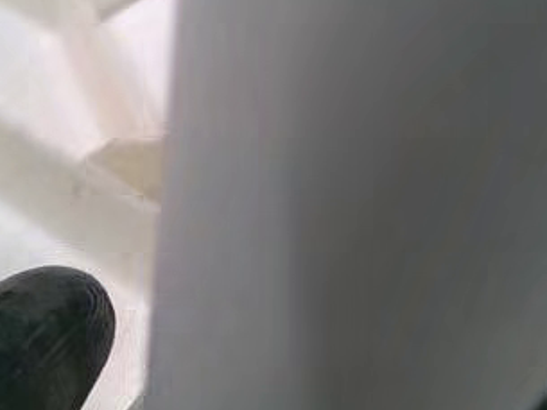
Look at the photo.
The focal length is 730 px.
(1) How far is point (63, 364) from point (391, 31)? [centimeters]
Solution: 4.3 centimeters
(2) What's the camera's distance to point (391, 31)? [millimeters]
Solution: 49 millimeters
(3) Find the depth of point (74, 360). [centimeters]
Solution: 6.9 centimeters
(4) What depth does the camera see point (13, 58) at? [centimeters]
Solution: 19.8 centimeters
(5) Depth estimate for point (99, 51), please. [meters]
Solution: 0.199 meters
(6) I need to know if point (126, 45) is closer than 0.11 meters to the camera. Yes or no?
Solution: no
